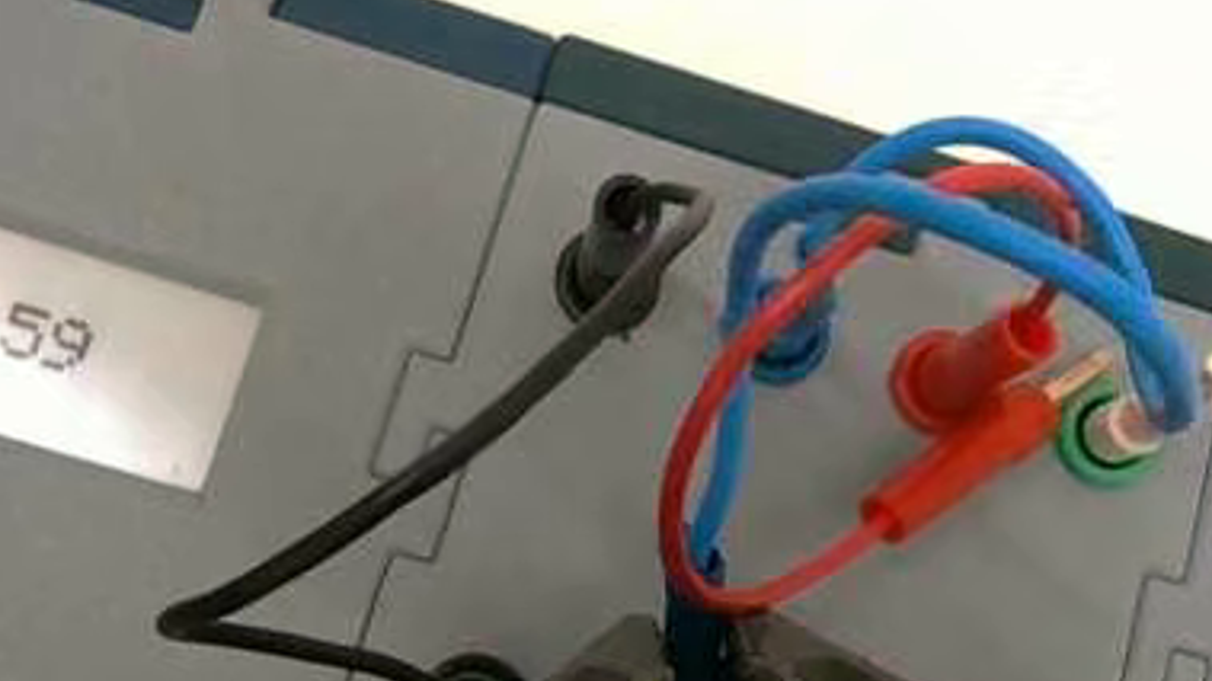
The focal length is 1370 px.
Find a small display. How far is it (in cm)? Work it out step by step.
Position in the image: (55, 350)
Endpoints: (11, 436), (68, 250)
Size in pixels = sqrt((68 - 11)^2 + (436 - 250)^2) = 195 px
Physical size: about 2.5 cm
Distance from the camera = focal length * physical size / size in pixels = 1370 * 2.5 / 195 = 17.6 cm
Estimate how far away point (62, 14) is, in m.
0.179
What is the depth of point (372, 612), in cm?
17.0
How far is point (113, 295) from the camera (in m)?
0.174
